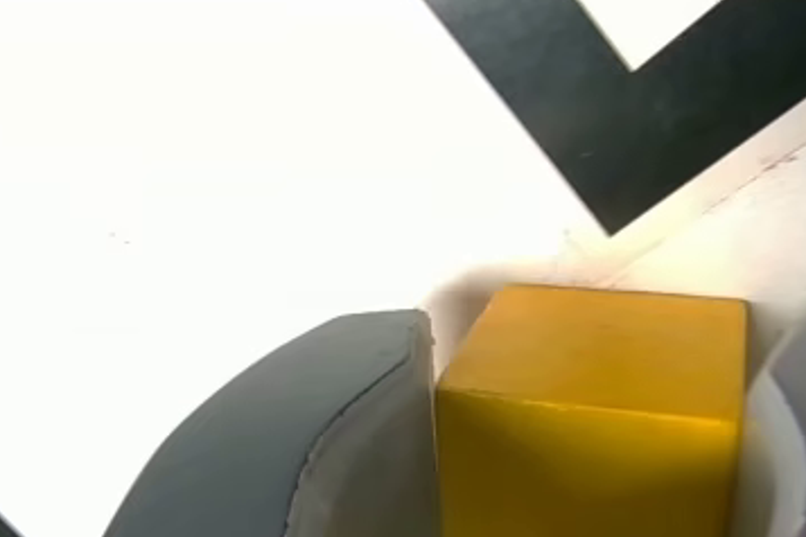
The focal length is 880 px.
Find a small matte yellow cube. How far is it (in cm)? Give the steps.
Location: (590, 405)
Endpoints: (438, 454), (733, 477)
Apparent size = sqrt((733 - 438)^2 + (477 - 454)^2) = 296 px
True size ≈ 3.9 cm
Depth = focal length * true size / apparent size = 880 * 3.9 / 296 = 11.6 cm
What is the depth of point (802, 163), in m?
0.129
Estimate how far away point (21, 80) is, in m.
0.164
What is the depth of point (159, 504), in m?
0.090
